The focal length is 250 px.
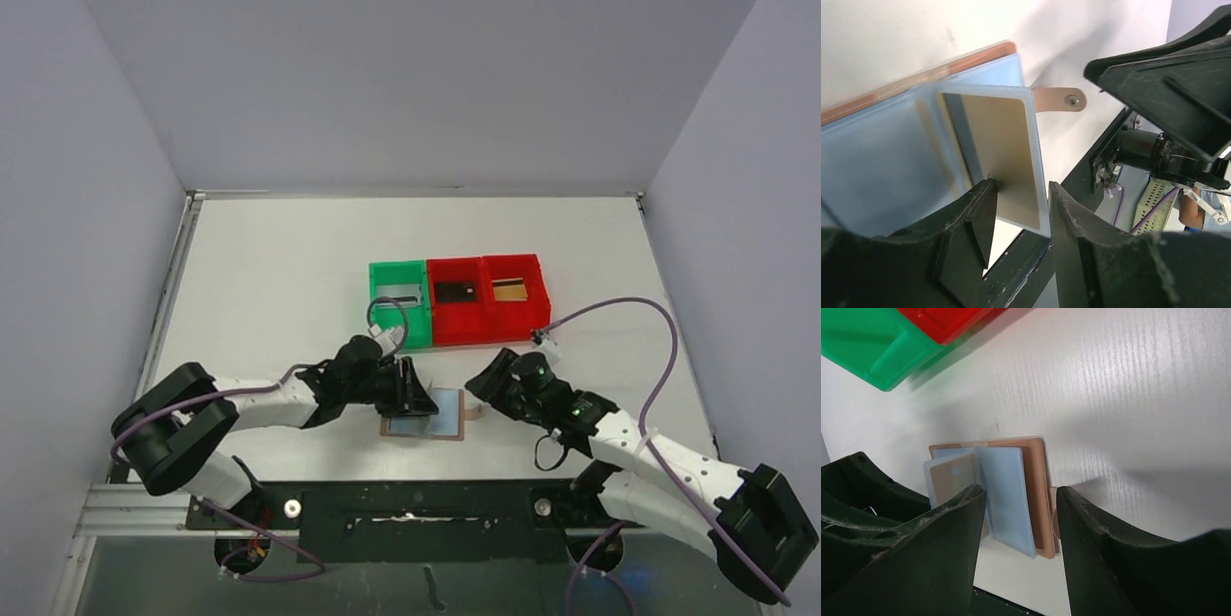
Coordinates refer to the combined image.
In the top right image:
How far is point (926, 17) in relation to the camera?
126mm

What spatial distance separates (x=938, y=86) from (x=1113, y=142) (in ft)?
1.03

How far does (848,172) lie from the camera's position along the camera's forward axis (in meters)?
0.11

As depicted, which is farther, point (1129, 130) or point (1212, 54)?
point (1129, 130)

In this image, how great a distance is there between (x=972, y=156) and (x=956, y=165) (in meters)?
0.01

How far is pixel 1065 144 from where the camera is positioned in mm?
285

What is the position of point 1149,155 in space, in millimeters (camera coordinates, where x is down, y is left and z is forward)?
(-1, -182, 375)

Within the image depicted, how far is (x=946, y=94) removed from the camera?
13.7 cm

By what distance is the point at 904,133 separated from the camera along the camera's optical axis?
127 mm

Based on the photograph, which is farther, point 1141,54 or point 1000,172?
point 1141,54

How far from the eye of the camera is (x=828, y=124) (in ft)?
0.34

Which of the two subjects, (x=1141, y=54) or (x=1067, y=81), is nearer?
(x=1141, y=54)

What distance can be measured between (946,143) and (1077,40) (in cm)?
17.4

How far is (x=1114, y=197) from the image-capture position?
1.657 feet

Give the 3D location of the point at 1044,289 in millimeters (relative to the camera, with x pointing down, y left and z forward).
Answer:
(184, -22, 346)

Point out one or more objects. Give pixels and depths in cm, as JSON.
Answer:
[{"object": "gold card", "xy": [997, 141], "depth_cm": 13.7}]

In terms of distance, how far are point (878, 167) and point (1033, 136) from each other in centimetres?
7.7

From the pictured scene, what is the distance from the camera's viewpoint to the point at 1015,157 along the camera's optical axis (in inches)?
5.38
